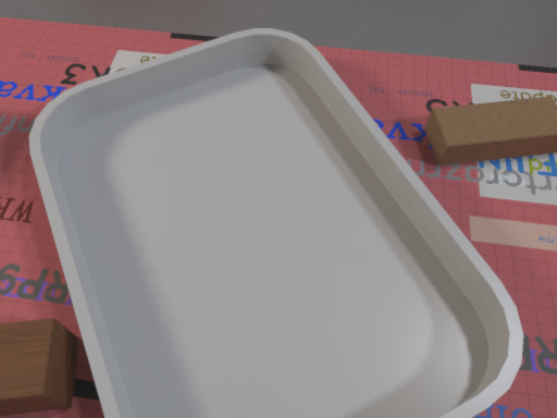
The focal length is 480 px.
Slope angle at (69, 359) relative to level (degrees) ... 90
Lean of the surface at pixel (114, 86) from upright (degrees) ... 0
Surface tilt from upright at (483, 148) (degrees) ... 0
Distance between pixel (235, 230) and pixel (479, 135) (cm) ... 17
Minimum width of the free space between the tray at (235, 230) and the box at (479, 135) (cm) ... 4
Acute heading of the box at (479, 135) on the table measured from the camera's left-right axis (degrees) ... 7
